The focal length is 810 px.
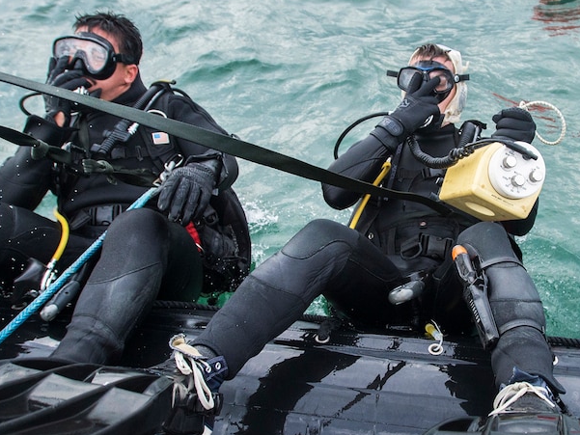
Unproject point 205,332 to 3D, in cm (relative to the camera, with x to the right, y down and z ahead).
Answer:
(-25, 34, 240)

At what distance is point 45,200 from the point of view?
565 centimetres

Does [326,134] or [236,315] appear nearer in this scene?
[236,315]

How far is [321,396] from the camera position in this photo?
2.47 meters

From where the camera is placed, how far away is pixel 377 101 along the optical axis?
6307mm

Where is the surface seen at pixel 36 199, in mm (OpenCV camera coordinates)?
(-1078, -78, 3392)

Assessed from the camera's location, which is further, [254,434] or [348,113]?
[348,113]

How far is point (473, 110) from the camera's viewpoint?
6110 mm

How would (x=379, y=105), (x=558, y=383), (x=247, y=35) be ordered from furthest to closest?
(x=247, y=35), (x=379, y=105), (x=558, y=383)

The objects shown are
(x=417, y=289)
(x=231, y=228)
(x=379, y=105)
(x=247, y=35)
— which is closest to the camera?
(x=417, y=289)

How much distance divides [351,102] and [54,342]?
4062mm

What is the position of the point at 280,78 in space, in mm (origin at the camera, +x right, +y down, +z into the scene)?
(-83, -1156, 6771)

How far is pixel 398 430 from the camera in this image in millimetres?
2361

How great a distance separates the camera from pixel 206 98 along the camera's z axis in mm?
6649

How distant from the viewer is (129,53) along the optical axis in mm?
3498

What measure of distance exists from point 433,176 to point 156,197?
1148mm

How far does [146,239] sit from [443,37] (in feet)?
16.5

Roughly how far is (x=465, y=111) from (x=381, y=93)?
2.16 feet

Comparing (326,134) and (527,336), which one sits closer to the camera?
(527,336)

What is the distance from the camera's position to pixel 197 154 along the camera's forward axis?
3.32 metres

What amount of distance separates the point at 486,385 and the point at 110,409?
1208 millimetres

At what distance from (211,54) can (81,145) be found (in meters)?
3.84

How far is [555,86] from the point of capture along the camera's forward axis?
6.32m
